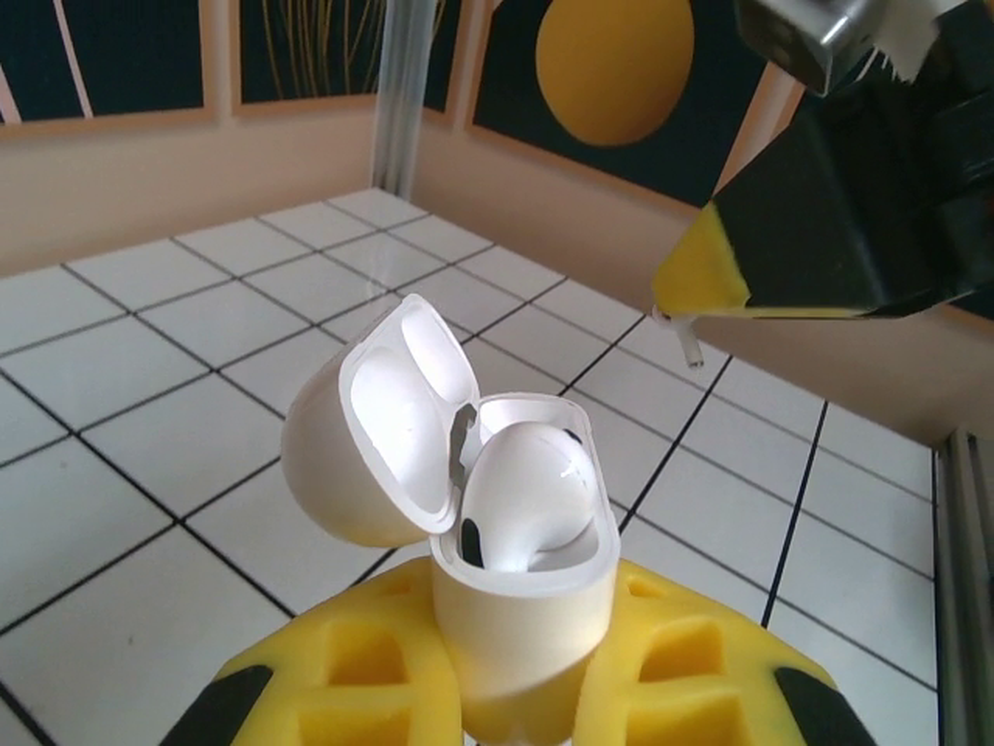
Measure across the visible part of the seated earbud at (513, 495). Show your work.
Actual span ≈ 1.4 cm
Edge pixels: (465, 491), (593, 504)
Apparent span = √((593 − 465)² + (504 − 491)²) = 129 px
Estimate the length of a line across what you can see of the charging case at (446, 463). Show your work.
Actual span ≈ 4.2 cm
Edge pixels: (348, 347), (598, 642)
Apparent span = √((598 − 348)² + (642 − 347)²) = 387 px
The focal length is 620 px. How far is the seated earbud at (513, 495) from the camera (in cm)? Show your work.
Depth = focal length × actual span / apparent span = 620 × 1.4 / 129 = 6.7 cm
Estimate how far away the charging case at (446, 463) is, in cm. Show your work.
Depth = focal length × actual span / apparent span = 620 × 4.2 / 387 = 6.7 cm
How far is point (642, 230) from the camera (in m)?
0.71
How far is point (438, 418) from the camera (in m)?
0.08
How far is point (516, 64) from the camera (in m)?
0.71
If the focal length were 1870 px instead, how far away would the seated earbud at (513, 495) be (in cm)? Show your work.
Depth = focal length × actual span / apparent span = 1870 × 1.4 / 129 = 20.3 cm
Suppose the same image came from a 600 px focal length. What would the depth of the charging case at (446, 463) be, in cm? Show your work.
Depth = focal length × actual span / apparent span = 600 × 4.2 / 387 = 6.5 cm
